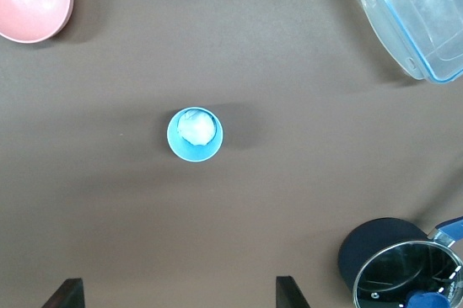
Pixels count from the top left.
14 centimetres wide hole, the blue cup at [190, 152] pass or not yes
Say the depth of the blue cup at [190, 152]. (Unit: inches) ~20.0 inches
